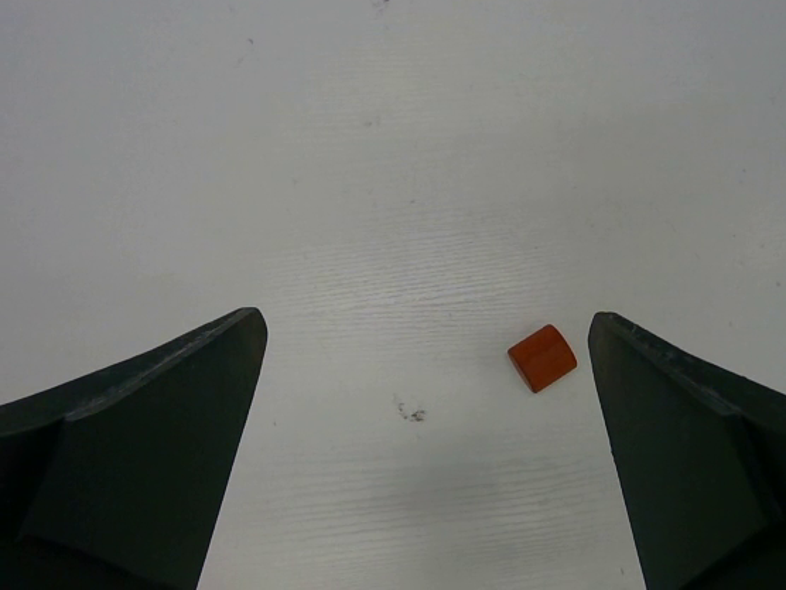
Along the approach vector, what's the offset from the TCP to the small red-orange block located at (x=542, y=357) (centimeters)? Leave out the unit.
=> 7.2
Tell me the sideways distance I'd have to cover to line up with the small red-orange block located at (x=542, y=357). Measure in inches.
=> 2.3 to the right
